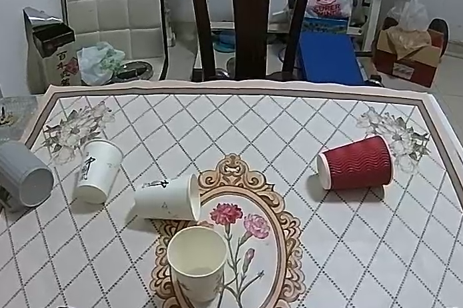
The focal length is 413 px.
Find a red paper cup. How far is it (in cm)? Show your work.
Position in the image: (355, 163)
Opposite edges: (318, 177), (392, 158)
Apparent size = sqrt((392 - 318)^2 + (177 - 158)^2) = 76 px
True size: about 12.8 cm
Depth = focal length * true size / apparent size = 413 * 12.8 / 76 = 69.6 cm
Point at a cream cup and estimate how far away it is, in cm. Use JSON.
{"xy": [197, 263], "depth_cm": 50.1}
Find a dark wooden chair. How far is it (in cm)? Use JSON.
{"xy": [251, 8], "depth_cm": 136.0}
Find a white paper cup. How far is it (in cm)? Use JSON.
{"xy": [165, 198], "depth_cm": 59.8}
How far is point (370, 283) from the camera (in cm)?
57.7
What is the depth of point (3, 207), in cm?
64.2
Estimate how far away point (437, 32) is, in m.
2.232
